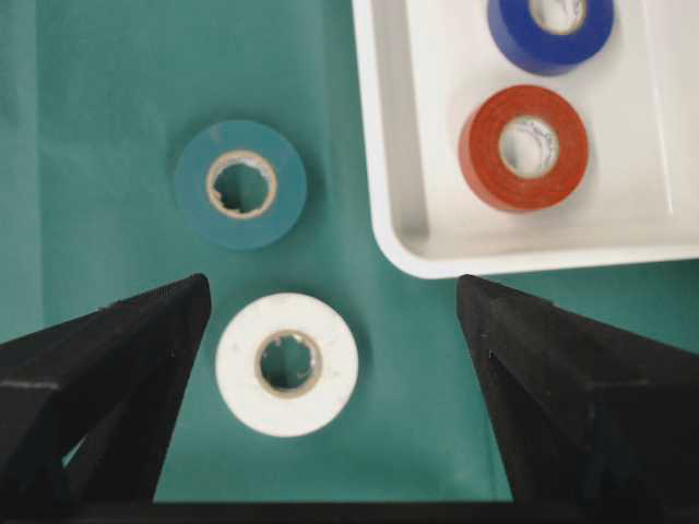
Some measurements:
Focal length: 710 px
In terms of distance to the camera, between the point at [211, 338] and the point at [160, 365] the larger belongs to the point at [211, 338].
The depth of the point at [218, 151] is 37.8cm.
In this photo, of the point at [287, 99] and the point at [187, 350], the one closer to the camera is the point at [187, 350].
